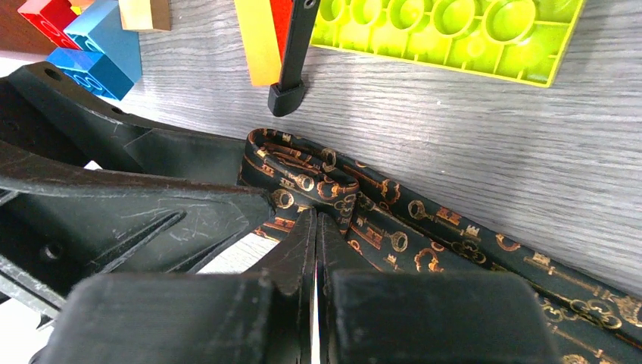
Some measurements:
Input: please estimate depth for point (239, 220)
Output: 13.7 centimetres
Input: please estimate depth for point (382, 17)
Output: 11.9 centimetres
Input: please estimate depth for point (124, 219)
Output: 12.3 centimetres
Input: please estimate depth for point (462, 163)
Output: 12.1 centimetres
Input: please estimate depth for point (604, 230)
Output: 9.9 centimetres
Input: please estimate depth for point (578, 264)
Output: 10.5 centimetres
